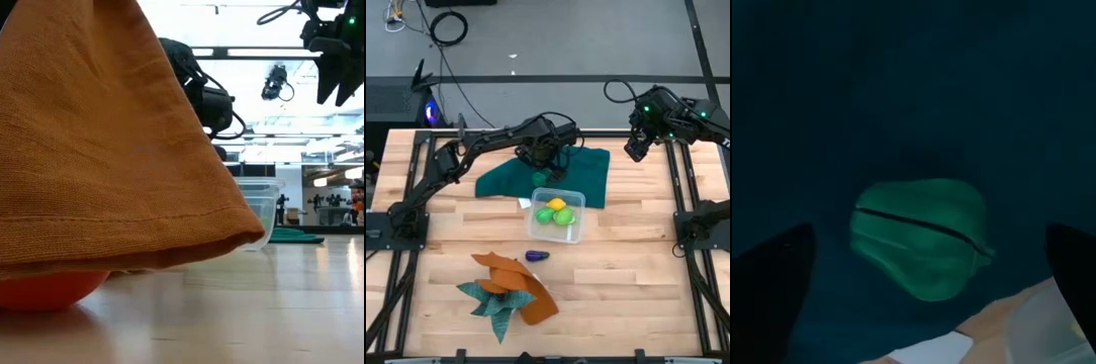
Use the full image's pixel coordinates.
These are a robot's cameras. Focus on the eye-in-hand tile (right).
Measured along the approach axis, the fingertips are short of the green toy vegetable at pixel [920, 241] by 7 millimetres.
